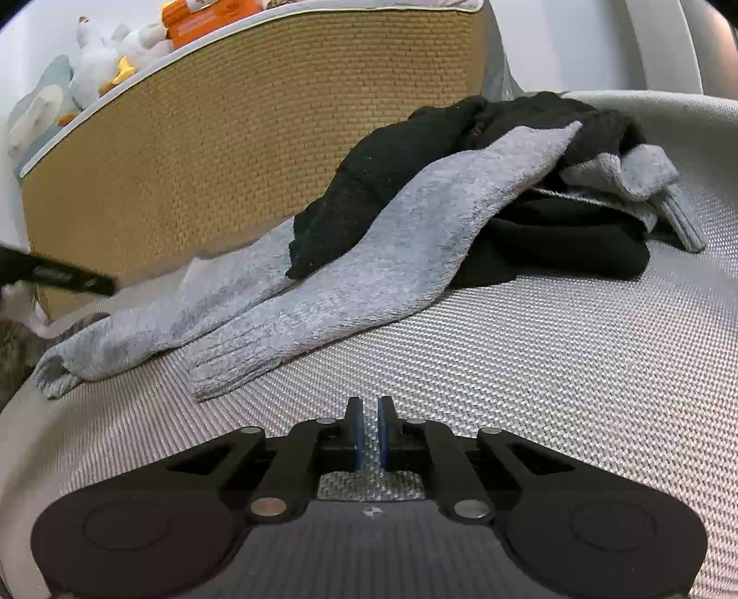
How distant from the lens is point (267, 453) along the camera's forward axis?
0.087 m

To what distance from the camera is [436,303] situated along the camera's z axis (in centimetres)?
25.6

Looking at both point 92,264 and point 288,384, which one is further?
point 92,264

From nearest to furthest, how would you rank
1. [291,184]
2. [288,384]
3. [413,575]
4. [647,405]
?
[413,575], [647,405], [288,384], [291,184]

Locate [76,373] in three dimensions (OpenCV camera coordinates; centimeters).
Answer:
(-35.6, 5.5, 31.3)

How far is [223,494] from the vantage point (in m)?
0.062

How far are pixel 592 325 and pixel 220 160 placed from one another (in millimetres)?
611

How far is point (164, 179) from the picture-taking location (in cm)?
54.3

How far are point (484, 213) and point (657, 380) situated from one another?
0.169m

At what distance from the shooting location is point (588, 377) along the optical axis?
0.154 meters

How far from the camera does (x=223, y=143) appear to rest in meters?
0.520

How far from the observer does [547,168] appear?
0.235 meters

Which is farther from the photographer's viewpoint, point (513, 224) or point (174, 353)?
point (174, 353)

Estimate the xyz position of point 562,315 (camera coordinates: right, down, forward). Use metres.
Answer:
(0.124, -0.008, 0.201)

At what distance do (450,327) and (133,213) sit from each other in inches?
26.59

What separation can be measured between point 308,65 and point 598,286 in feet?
1.824

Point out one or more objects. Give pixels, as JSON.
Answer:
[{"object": "orange case", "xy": [210, 18]}]

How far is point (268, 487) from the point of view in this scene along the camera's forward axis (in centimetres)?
6.5
